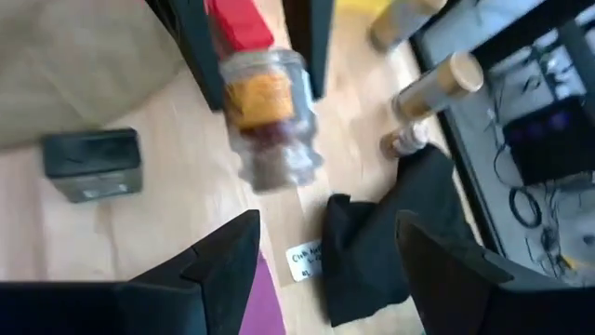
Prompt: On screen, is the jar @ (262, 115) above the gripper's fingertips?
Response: Yes

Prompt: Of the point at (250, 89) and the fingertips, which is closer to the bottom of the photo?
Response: The fingertips

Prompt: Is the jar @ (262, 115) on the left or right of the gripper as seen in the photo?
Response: Left

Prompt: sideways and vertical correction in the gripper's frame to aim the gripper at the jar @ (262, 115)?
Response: Left: 2.5 centimetres, up: 3.3 centimetres

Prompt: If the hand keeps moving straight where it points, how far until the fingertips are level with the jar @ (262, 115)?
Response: 2.5 centimetres

